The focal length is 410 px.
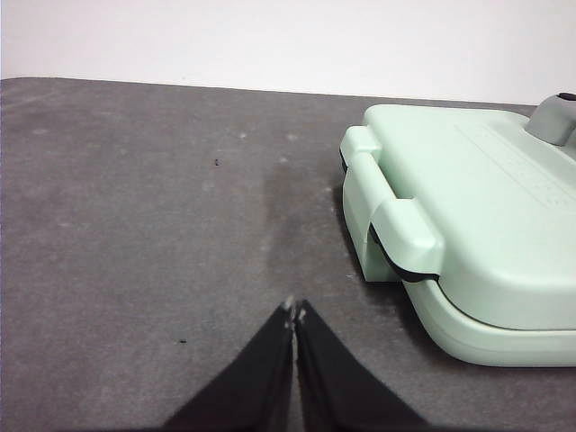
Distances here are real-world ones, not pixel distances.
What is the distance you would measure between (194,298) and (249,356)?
20.6 cm

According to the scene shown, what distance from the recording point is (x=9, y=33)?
0.617 m

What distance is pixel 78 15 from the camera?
0.612 meters

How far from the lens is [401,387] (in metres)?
0.238

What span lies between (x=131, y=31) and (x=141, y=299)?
51.2 cm

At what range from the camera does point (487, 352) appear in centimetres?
21.7

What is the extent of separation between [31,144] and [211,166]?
206 millimetres

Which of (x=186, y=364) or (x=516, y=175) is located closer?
(x=186, y=364)

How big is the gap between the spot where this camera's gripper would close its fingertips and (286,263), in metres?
0.199

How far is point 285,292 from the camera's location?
295 millimetres

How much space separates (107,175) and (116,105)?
216 mm

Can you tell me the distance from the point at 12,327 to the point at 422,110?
365mm

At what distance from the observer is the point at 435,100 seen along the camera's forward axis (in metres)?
0.727

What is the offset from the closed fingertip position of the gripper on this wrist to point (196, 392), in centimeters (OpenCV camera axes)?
(-5.5, 6.7, 10.2)

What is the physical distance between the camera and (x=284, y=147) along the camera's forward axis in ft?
1.667

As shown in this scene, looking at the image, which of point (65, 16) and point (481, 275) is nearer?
point (481, 275)

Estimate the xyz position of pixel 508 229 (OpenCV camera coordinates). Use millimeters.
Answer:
(117, 7, 225)

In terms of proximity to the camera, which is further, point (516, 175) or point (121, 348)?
point (516, 175)

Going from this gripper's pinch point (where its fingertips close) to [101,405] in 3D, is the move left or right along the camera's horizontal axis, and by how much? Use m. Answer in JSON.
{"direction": "left", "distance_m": 0.102}

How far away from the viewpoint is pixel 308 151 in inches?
19.77

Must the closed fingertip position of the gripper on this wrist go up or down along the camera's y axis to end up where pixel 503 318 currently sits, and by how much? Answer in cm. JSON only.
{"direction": "down", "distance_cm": 2.1}

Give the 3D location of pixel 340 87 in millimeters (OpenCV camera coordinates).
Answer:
(79, -224, 710)

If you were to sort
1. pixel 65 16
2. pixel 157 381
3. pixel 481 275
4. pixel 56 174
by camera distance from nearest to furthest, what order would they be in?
pixel 481 275 < pixel 157 381 < pixel 56 174 < pixel 65 16

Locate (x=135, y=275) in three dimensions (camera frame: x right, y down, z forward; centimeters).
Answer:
(-11.5, 4.3, 29.6)

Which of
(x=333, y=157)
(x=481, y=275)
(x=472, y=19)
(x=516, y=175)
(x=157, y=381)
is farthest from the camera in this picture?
(x=472, y=19)

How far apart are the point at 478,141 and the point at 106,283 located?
303mm

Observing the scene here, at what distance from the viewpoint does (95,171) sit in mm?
418
